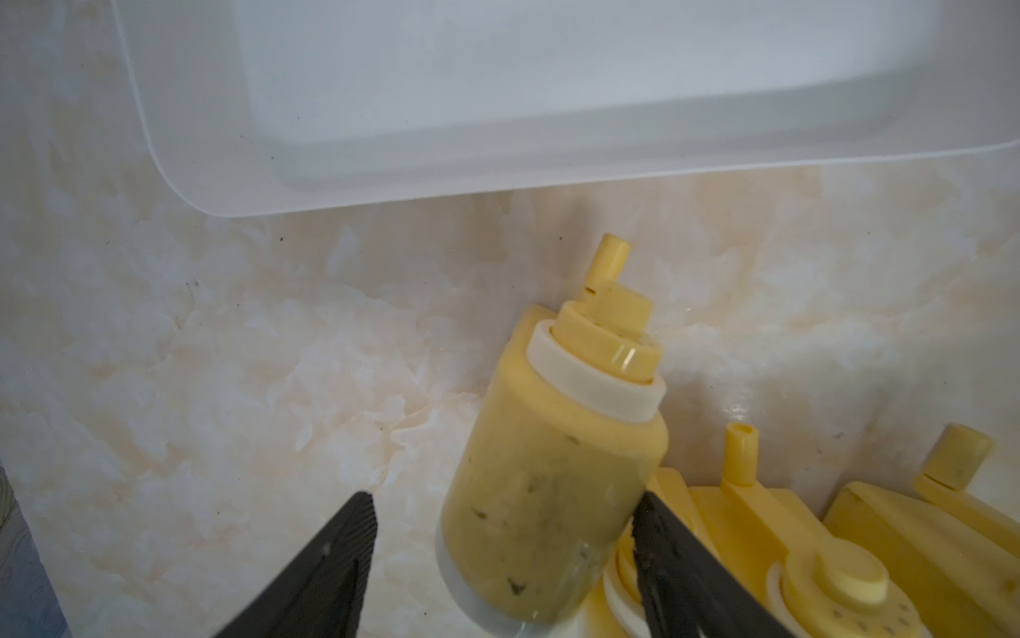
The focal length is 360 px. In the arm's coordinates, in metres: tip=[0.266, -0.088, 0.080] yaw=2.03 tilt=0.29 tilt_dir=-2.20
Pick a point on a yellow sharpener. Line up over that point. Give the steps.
Yellow sharpener: pixel (551, 453)
Where the gripper would land: (505, 513)
Offset right in the image ≈ 0.011 m
Offset up in the image ≈ 0.025 m
Image right, in the arm's axes = (cos(yaw), sin(yaw)) = (cos(2.03), sin(2.03)) = (-0.443, 0.896)
Image up, in the arm's axes = (-sin(yaw), cos(yaw)) = (-0.896, -0.443)
Move = offset right × image right + offset up × image up = 0.011 × (-0.443, 0.896) + 0.025 × (-0.896, -0.443) = (-0.027, -0.001) m
New position = tip + move = (0.266, -0.088) + (-0.027, -0.001) = (0.239, -0.089) m
Distance to move = √((-0.027)² + (-0.001)²) = 0.027 m
Already lined up (within 0.02 m)? 0.027 ≥ 0.02, so no
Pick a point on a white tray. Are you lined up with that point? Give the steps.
White tray: pixel (495, 109)
Where the gripper would land: (505, 513)
Offset right in the image ≈ -0.013 m
Offset up in the image ≈ 0.111 m
Image right, in the arm's axes = (cos(yaw), sin(yaw)) = (cos(2.03), sin(2.03)) = (-0.443, 0.896)
Image up, in the arm's axes = (-sin(yaw), cos(yaw)) = (-0.896, -0.443)
Move = offset right × image right + offset up × image up = -0.013 × (-0.443, 0.896) + 0.111 × (-0.896, -0.443) = (-0.094, -0.061) m
New position = tip + move = (0.266, -0.088) + (-0.094, -0.061) = (0.172, -0.149) m
Distance to move = √((-0.094)² + (-0.061)²) = 0.112 m
Lined up (within 0.02 m)? 0.112 ≥ 0.02, so no
